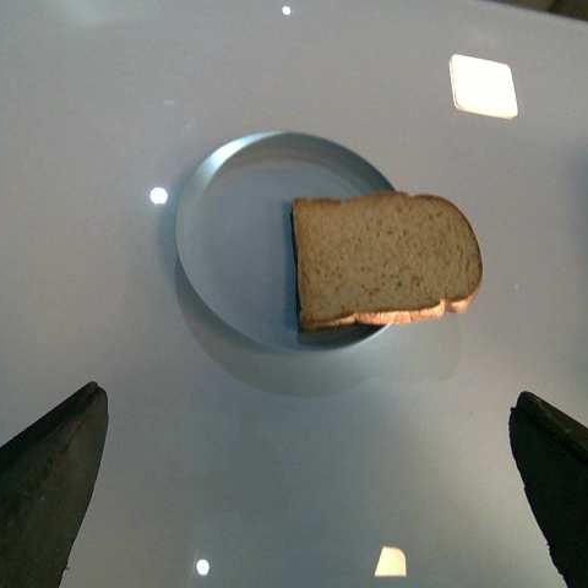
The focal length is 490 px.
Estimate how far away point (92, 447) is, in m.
0.09
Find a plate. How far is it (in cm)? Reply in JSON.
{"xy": [232, 234], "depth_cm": 40.0}
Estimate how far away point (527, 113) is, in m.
0.53
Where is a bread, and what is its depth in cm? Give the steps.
Location: (385, 257)
Edge pixels: (296, 265), (480, 252)
Span in the image = sqrt((480 - 296)^2 + (265 - 252)^2) = 184 px
Physical span: about 14.2 cm
Distance from the camera = focal length * physical span / span in the image = 490 * 14.2 / 184 = 37.8 cm
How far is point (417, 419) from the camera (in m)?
0.37
